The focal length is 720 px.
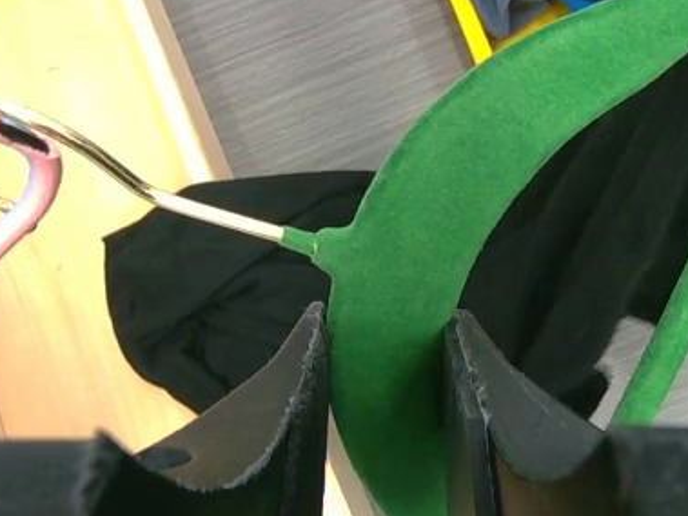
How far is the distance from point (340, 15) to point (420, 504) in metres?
0.457

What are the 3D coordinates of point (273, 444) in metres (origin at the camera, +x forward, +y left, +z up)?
(0.079, 0.008, -0.020)

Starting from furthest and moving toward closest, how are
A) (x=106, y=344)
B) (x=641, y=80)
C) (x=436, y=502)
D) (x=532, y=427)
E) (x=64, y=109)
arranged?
1. (x=64, y=109)
2. (x=106, y=344)
3. (x=436, y=502)
4. (x=641, y=80)
5. (x=532, y=427)

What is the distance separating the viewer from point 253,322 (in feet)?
1.426

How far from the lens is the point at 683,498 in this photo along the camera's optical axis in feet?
0.109

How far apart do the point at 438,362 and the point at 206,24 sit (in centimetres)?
49.4

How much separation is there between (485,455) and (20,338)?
52.5cm

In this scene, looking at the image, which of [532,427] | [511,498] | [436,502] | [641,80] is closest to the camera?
[511,498]

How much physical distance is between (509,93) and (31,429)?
1.637 ft

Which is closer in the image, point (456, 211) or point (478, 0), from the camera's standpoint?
point (456, 211)

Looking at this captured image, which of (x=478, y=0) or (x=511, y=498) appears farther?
(x=478, y=0)

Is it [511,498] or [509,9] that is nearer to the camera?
[511,498]

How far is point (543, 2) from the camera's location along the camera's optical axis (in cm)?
46.4

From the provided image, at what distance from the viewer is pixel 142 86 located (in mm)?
558

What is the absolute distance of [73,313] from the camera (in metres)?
0.535

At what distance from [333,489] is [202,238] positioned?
174 mm

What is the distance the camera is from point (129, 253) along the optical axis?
1.664ft

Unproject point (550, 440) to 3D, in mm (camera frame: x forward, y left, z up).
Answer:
(78, -23, -20)

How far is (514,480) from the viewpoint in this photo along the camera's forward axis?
0.062m

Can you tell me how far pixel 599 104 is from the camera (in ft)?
0.377

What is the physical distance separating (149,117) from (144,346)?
18.0 cm

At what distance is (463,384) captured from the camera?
10.2 centimetres

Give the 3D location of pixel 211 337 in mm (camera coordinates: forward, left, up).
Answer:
(450, 80, -48)
